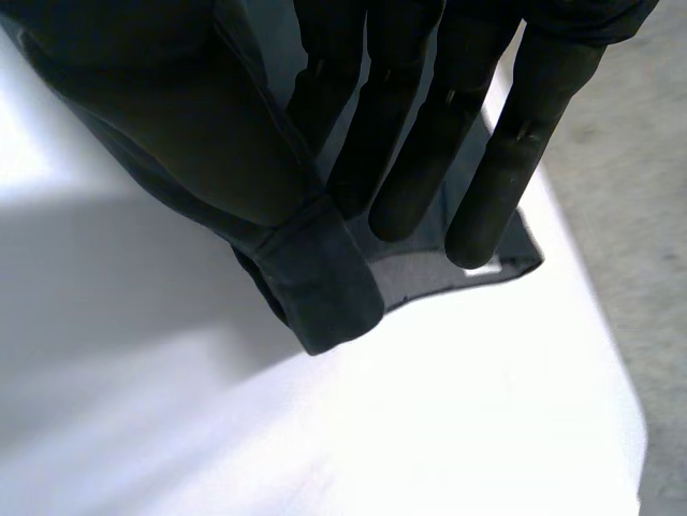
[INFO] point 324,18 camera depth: 115 millimeters.
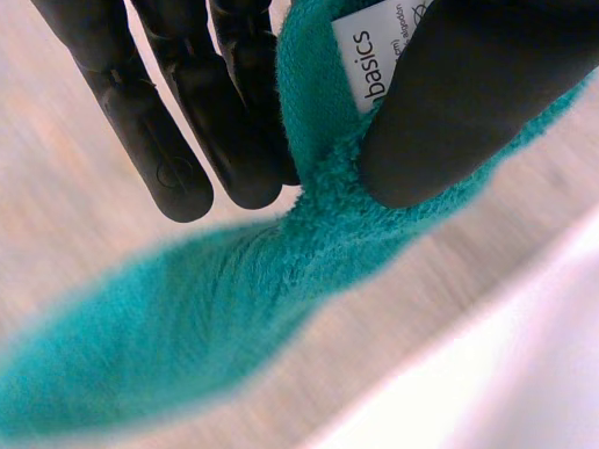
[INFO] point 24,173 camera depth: 522 millimeters.
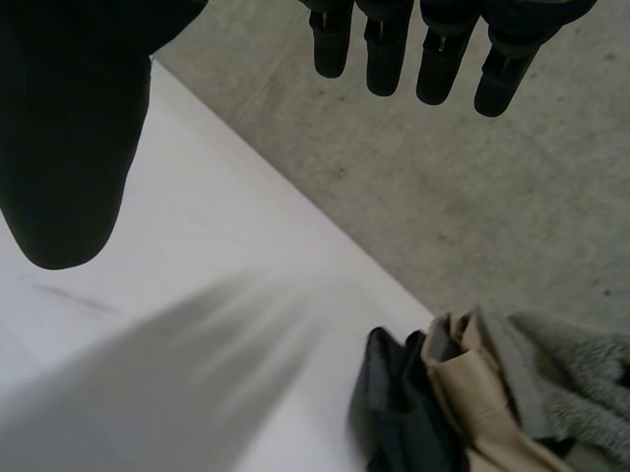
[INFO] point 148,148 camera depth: 401 millimeters.
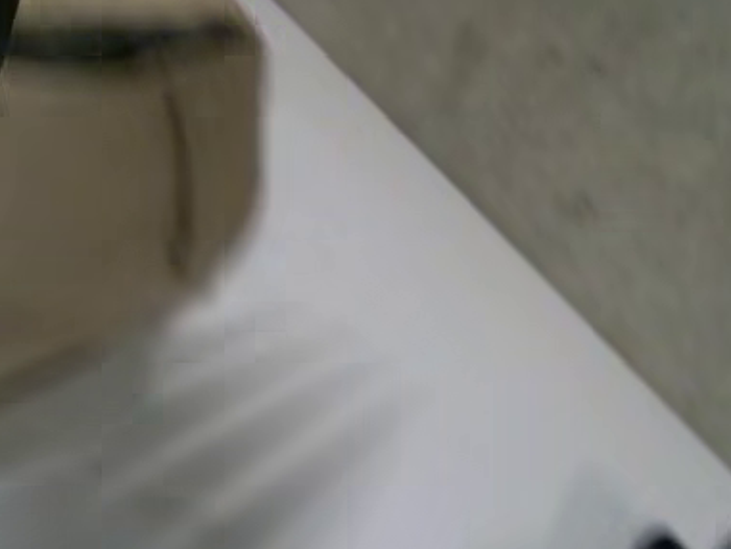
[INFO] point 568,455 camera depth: 493 millimeters.
